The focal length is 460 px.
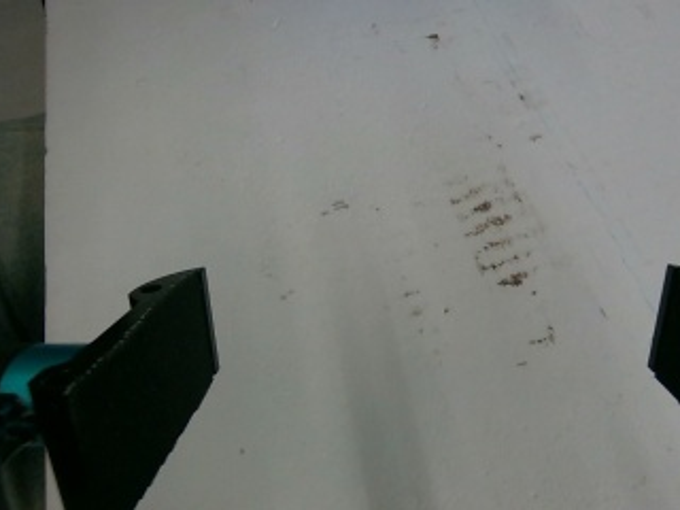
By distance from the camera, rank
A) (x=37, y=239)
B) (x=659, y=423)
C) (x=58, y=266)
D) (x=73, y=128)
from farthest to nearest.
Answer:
1. (x=37, y=239)
2. (x=73, y=128)
3. (x=58, y=266)
4. (x=659, y=423)

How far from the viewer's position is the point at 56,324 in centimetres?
25.1

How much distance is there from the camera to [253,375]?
23.0cm

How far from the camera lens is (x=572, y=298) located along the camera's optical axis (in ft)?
0.75

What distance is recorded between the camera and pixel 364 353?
0.23 m

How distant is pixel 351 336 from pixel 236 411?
2.54 inches

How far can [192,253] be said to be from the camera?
26.0 centimetres

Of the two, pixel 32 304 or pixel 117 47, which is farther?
pixel 32 304

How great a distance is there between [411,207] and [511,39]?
0.493ft

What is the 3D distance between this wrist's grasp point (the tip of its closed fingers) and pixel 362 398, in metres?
0.13

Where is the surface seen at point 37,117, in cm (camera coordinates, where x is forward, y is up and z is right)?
(43.2, 12.2, -26.7)

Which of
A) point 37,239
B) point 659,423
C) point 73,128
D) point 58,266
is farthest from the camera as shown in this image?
point 37,239

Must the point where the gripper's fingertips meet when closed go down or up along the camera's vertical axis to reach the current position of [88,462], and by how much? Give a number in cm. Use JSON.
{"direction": "down", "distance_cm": 2.1}

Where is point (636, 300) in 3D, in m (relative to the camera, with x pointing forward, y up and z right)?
(0.225, -0.024, 0.154)

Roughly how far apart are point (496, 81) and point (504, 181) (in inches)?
3.01

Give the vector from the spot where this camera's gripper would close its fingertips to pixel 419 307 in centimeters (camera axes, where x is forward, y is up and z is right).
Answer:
(12.5, -2.1, 2.2)

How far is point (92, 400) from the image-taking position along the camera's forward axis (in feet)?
0.22

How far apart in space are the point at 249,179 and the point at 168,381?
0.671ft

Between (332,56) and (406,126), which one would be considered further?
(332,56)

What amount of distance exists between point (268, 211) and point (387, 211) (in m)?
0.07

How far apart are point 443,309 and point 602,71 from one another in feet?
0.65

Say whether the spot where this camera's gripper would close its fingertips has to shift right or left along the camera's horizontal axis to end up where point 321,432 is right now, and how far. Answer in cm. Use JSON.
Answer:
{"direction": "left", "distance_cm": 2.7}

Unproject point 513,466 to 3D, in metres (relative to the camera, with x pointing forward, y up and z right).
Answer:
(0.201, -0.095, 0.078)

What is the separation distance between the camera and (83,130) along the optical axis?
303 millimetres

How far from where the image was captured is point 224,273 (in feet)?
0.83

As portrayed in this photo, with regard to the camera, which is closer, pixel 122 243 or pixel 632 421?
pixel 632 421

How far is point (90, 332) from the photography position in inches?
9.73
